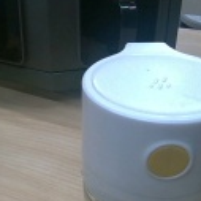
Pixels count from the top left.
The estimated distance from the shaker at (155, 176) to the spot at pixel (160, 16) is 27.9 centimeters.
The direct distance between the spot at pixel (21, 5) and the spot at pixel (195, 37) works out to 34.6 centimeters.
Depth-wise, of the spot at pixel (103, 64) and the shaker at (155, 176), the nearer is the shaker at (155, 176).
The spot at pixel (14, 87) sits 43.6 centimeters from the camera.
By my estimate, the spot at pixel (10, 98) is 41.0 centimeters from the camera.
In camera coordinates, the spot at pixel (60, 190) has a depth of 27.6 centimeters.
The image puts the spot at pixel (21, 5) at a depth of 35.0 centimeters.
